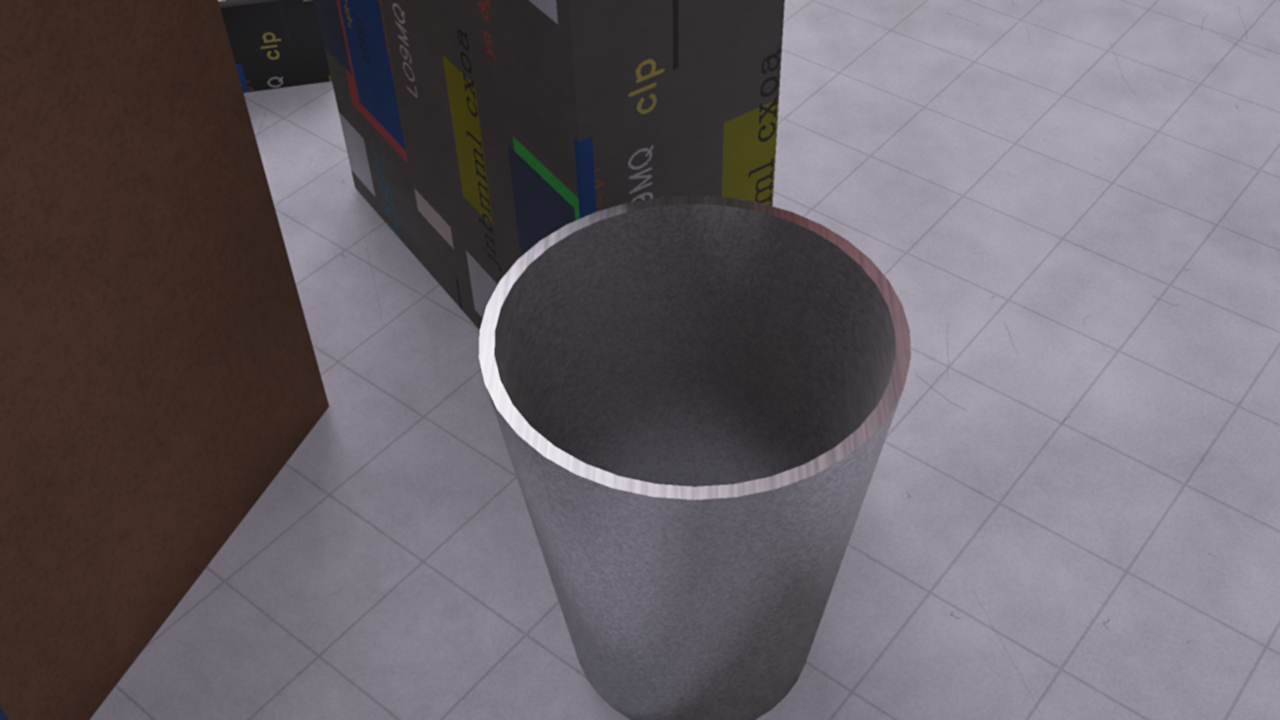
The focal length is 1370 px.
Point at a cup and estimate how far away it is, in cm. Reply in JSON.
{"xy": [694, 398], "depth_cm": 34.2}
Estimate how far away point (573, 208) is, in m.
0.33
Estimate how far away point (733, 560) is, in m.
0.27
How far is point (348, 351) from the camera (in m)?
0.43
